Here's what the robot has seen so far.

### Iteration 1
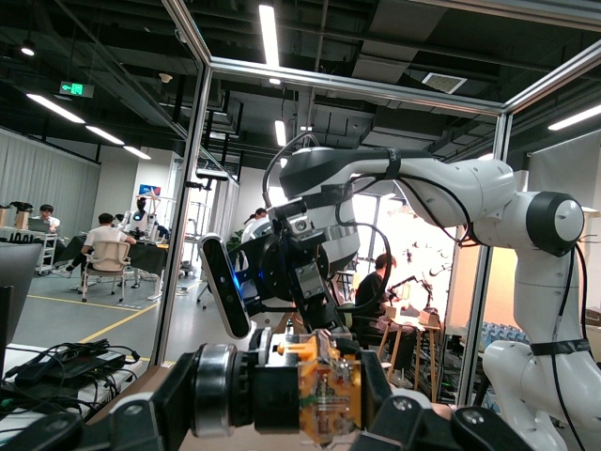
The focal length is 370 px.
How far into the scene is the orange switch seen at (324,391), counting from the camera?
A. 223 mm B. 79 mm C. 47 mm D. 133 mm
D


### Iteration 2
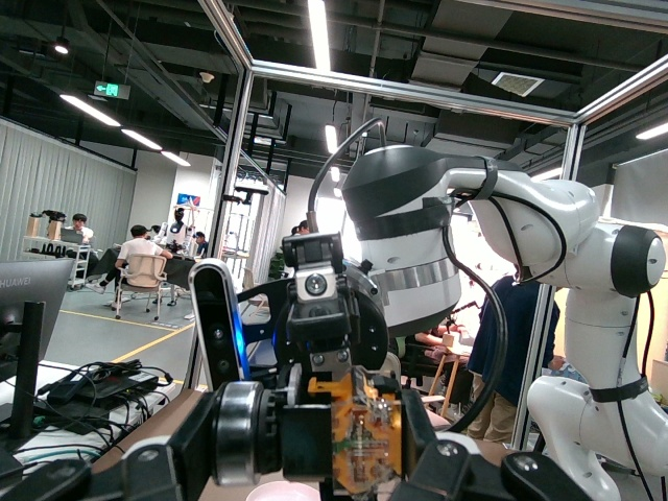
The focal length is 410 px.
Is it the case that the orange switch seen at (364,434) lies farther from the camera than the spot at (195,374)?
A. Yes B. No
B


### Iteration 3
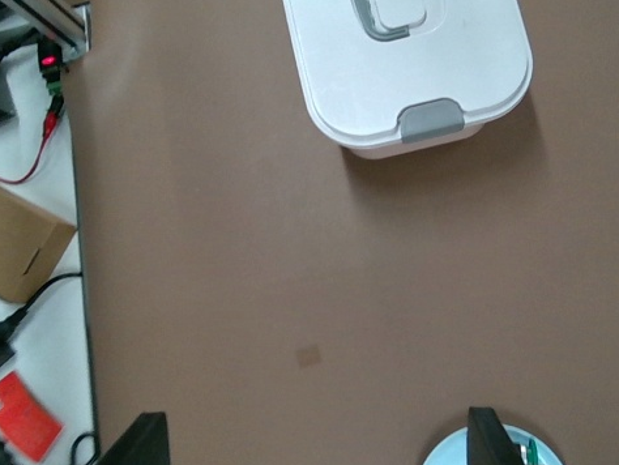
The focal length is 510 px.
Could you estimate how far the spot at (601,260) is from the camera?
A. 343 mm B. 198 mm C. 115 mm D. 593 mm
D

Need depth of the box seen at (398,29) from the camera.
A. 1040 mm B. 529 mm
B

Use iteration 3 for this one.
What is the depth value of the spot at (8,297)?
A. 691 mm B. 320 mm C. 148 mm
A

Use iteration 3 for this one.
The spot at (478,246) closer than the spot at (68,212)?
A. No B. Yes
B

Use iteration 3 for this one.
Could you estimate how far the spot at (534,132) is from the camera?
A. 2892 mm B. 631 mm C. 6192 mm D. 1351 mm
B

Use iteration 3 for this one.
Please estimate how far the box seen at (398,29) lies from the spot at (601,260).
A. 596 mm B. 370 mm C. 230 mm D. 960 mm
B

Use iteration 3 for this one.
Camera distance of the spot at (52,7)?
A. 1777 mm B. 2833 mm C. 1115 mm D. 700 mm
D

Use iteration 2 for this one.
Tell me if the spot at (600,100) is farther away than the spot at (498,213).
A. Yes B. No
A

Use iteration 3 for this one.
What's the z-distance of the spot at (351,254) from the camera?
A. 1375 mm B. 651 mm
B

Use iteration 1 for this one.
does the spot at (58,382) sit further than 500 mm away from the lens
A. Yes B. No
A

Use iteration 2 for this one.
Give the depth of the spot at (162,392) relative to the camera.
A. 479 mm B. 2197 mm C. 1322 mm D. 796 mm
C

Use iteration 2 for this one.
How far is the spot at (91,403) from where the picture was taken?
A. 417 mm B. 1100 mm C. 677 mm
B

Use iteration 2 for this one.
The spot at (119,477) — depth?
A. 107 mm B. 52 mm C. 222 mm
A

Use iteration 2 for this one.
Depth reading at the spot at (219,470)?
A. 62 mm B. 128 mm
B

